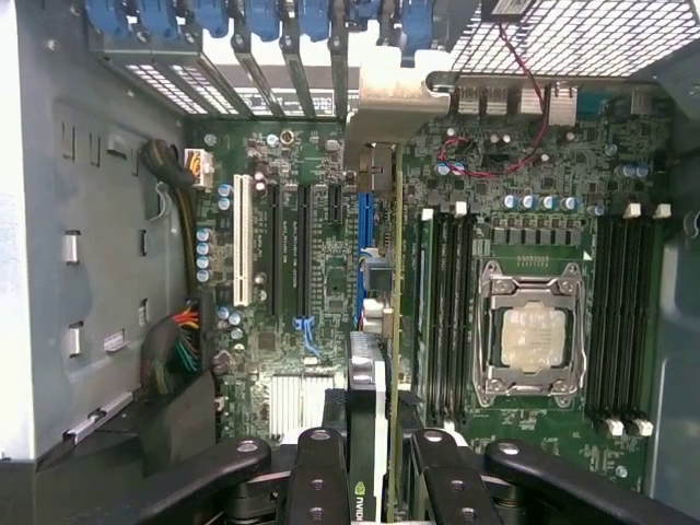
What's the z-distance of point (47, 284) from the camera?

approx. 16.1 centimeters

How far do you reckon the gpu at (369, 431) is from the processor socket at (531, 335)?

approx. 20.5 centimeters

Say whether point (213, 324) sits closer to the lens than the gpu at (369, 431) does.

nope

